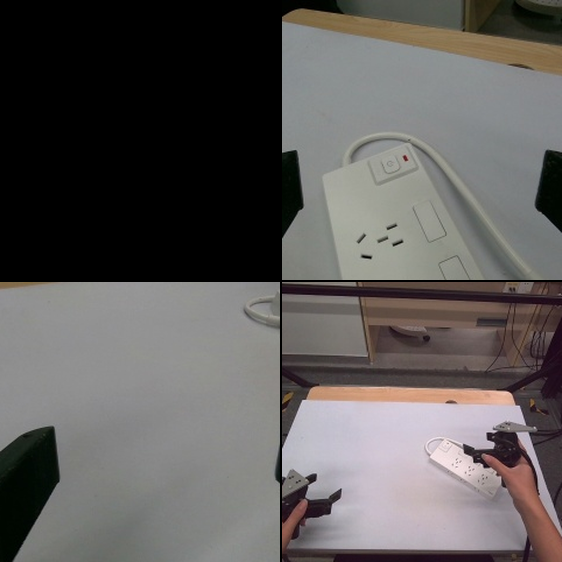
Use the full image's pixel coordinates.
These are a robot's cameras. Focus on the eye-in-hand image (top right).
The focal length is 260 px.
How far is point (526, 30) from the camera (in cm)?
150.0
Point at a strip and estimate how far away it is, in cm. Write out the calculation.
Pixel: (405, 232)
Opposite edges: (334, 236), (448, 213)
Size in the image = √((448 - 334)² + (236 - 213)²) = 116 px
Physical size ≈ 8.5 cm
Distance = focal length × physical size / size in the image = 260 × 8.5 / 116 = 19.1 cm
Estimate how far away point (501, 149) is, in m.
0.245
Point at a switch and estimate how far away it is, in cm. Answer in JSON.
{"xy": [389, 165], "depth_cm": 22.1}
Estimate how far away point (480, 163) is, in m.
0.238
